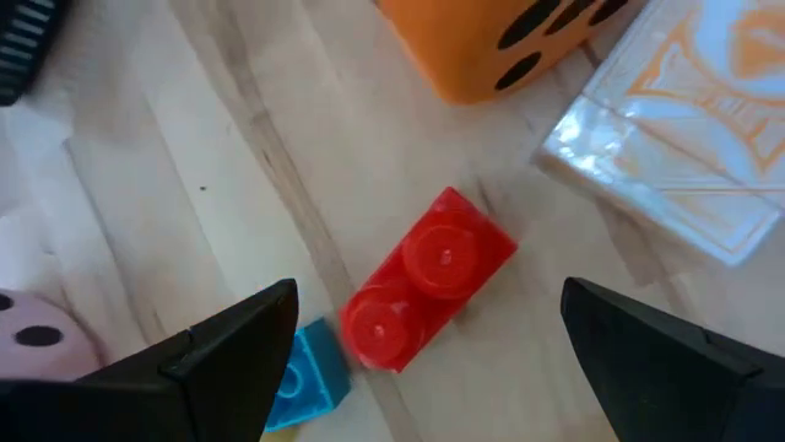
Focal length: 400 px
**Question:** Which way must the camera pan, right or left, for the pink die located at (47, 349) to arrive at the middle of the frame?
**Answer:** left

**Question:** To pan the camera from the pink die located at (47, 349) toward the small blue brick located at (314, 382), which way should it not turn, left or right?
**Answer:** left

